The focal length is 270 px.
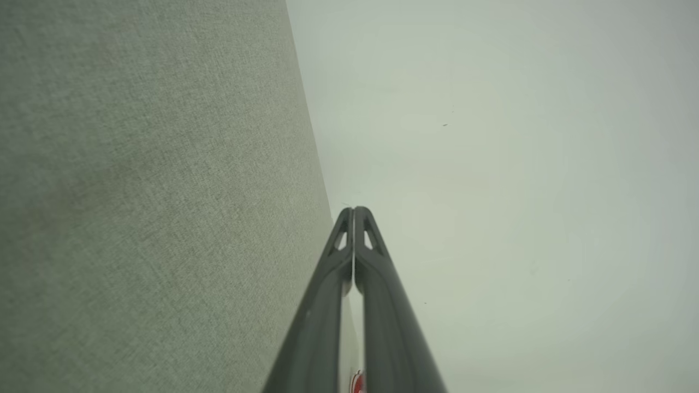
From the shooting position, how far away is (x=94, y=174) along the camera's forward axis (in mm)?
125

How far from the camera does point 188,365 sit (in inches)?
6.75

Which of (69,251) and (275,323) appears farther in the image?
(275,323)

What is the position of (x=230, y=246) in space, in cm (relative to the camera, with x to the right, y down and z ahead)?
(-9.8, 3.2, 21.8)

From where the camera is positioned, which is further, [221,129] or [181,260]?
[221,129]

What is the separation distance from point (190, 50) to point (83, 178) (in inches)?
4.81

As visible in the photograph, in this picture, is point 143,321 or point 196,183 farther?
point 196,183

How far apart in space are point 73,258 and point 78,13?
0.389 feet

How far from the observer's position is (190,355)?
174mm

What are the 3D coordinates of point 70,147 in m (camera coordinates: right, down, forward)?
(-0.128, -0.028, 0.115)

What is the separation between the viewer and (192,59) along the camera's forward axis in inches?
7.46

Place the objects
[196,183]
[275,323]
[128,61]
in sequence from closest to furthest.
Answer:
[128,61]
[196,183]
[275,323]

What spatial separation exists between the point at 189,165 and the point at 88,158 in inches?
2.41

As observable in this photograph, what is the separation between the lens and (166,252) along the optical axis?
0.16 m

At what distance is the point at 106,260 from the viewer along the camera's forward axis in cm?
12.9

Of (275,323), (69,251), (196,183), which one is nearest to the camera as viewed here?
(69,251)

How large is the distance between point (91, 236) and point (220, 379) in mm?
144

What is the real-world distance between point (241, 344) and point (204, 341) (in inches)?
1.75

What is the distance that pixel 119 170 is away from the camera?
0.446 feet

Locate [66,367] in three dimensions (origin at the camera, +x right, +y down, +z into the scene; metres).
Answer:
(-0.128, 0.072, 0.110)

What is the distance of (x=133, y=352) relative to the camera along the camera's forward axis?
0.458ft

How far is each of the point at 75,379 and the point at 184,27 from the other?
22.0cm

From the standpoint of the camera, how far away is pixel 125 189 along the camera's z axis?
0.455 ft
